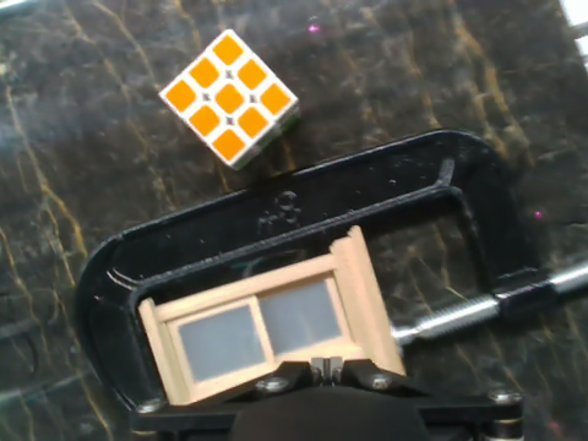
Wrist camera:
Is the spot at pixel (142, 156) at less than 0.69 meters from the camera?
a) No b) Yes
b
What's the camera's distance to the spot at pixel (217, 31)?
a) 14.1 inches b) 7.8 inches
a
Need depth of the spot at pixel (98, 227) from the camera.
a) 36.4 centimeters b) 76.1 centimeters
a
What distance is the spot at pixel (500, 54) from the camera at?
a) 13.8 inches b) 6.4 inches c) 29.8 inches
a
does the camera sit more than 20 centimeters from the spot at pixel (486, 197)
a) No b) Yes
b
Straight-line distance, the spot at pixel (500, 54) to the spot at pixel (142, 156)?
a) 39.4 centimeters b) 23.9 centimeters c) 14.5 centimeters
b
